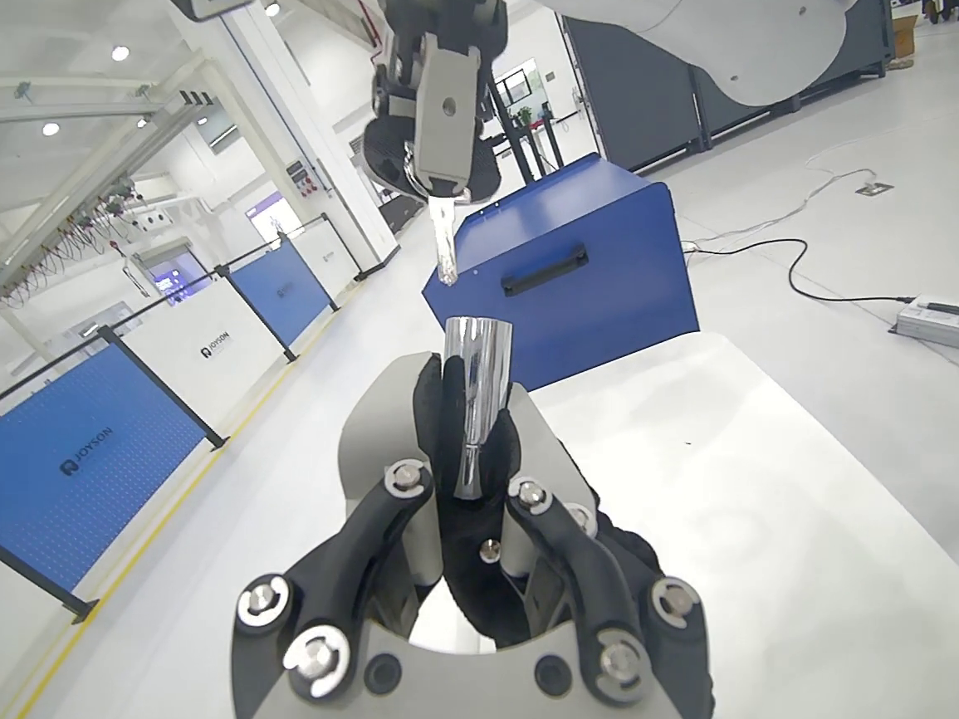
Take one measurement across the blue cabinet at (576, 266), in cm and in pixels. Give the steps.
True size ≈ 40.5 cm
Endpoints: (436, 318), (677, 230)
Apparent size = √((677 − 436)² + (318 − 230)²) = 257 px
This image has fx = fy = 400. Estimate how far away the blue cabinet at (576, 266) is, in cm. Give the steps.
Depth = focal length × true size ÷ apparent size = 400 × 40.5 ÷ 257 = 63.0 cm
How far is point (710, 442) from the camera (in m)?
0.434
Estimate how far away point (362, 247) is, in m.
6.351
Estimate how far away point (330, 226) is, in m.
6.109
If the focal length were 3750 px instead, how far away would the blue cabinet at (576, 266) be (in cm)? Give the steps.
Depth = focal length × true size ÷ apparent size = 3750 × 40.5 ÷ 257 = 591.0 cm
